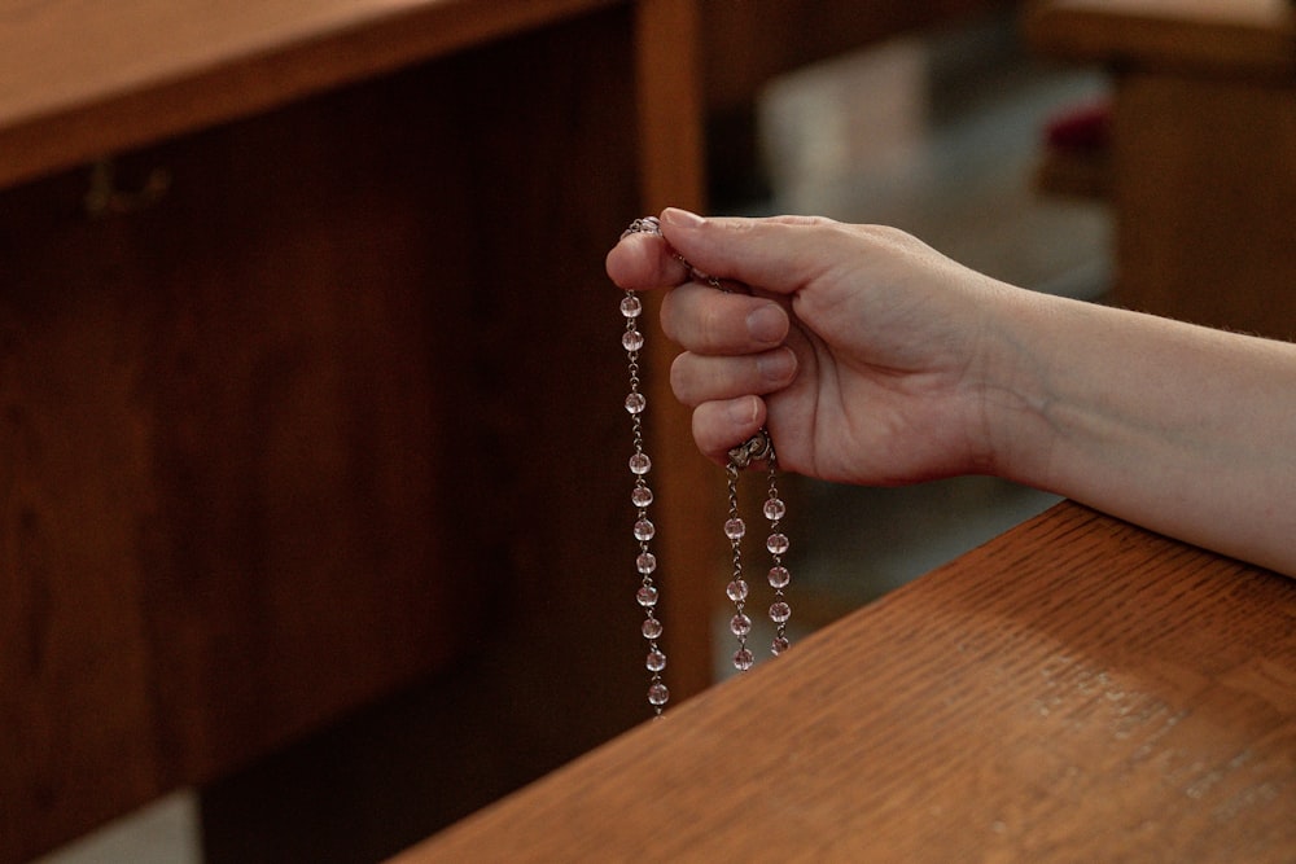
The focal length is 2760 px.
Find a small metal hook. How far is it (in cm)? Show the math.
Location: (119, 198)
Endpoints: (86, 194), (170, 187)
Apparent size = sqrt((170 - 86)^2 + (194 - 187)^2) = 84 px
Physical size: about 4.0 cm
Distance = focal length * physical size / apparent size = 2760 * 4.0 / 84 = 131.4 cm
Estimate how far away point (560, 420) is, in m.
1.477
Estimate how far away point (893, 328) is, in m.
0.870
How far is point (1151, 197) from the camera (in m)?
1.695
